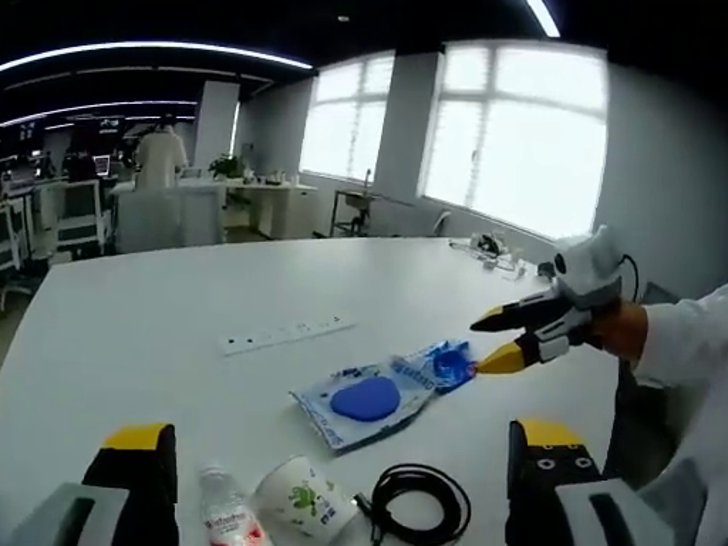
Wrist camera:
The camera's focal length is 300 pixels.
> Let me check the distance from the tipped paper cup located at <306, 498> to the surface at <276, 64>. Tell me briefly.
Close to 562.7 centimeters.
> Next, the distance between the white table located at <135, 327> and the white power strip located at <285, 336>. Tell me briefly.
Roughly 29.8 centimeters.
> What's the depth to the tipped paper cup located at <306, 498>? Answer in a sentence.
It's roughly 19.9 centimeters from the lens.
> Need to know if the surface at <558, 128> is further from the camera than the white power strip located at <285, 336>.
yep
> distance from camera to the surface at <459, 357>? Tell me briefly.
54.0 centimeters from the camera.
